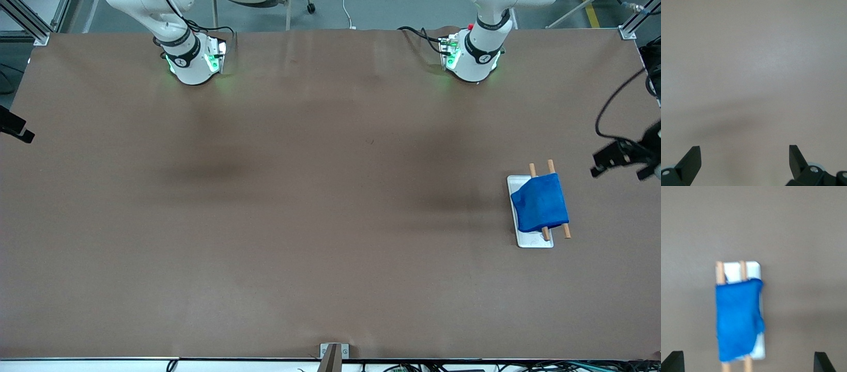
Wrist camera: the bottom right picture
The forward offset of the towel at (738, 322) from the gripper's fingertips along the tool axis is 27.1 centimetres.
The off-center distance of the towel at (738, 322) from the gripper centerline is 3.8 centimetres left.
